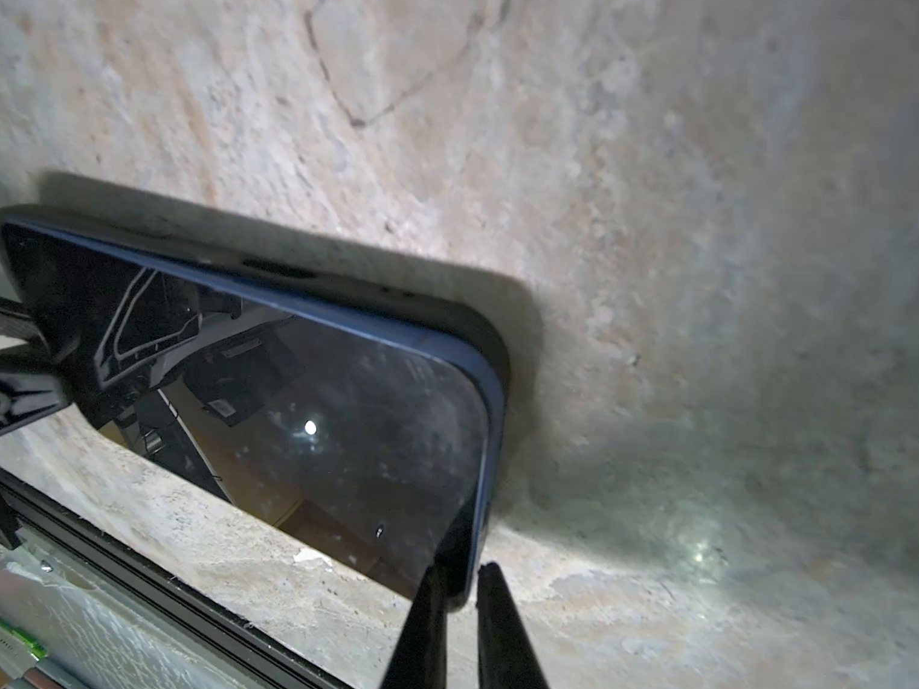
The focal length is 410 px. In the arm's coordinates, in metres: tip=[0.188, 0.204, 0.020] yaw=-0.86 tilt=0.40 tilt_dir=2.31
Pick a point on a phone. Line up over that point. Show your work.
Phone: at (313, 392)
Spot straight below the gripper: (481, 526)
Error right in the picture ≈ -0.034 m
Error up in the picture ≈ 0.040 m
Picture right, in the arm's axes = (cos(yaw), sin(yaw)) = (cos(-0.86), sin(-0.86)) = (0.652, -0.758)
Picture up, in the arm's axes = (-sin(yaw), cos(yaw)) = (0.758, 0.652)
Move = error right × picture right + error up × picture up = -0.034 × (0.652, -0.758) + 0.040 × (0.758, 0.652) = (0.008, 0.052) m
Goal = tip + move = (0.188, 0.204) + (0.008, 0.052) = (0.196, 0.256) m
Distance to move = √(0.008² + 0.052²) = 0.053 m
Lined up before the move (within 0.02 m)? 0.053 ≥ 0.02, so no
